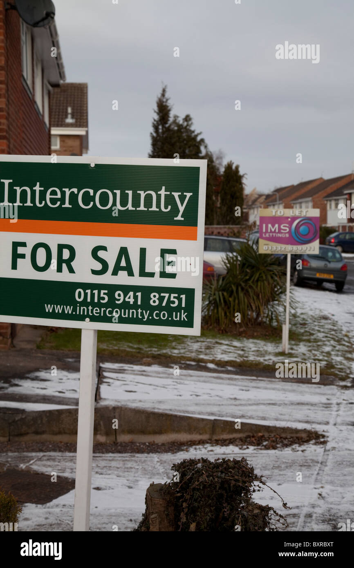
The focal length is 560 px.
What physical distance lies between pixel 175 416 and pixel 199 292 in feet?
12.4

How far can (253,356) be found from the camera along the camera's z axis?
984 cm

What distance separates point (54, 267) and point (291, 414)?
4736mm

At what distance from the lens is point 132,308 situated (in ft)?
8.13

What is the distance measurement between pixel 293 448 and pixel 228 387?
6.99 feet

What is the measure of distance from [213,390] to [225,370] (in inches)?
52.2

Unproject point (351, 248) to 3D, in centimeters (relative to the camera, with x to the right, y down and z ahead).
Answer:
(1254, -257, 4034)

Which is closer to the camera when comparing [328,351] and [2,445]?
[2,445]

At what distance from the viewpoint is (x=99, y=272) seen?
2521mm

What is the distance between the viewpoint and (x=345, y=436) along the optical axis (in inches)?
236

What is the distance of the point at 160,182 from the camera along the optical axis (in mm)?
2430

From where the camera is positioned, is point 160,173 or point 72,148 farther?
point 72,148

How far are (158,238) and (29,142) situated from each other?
32.0 ft

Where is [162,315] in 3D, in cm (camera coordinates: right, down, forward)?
(-6, 14, 245)

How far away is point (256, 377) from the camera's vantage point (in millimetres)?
8445

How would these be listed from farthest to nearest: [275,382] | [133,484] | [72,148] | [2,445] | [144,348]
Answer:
[72,148], [144,348], [275,382], [2,445], [133,484]

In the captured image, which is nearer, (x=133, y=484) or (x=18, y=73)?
(x=133, y=484)

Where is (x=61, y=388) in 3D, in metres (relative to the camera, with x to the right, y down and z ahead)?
(-1.38, 1.25, 6.68)

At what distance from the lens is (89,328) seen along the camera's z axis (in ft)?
8.15

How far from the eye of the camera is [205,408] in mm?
6516

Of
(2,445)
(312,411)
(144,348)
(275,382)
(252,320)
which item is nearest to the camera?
(2,445)

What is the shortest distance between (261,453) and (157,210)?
3.70m

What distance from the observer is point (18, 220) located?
259 centimetres
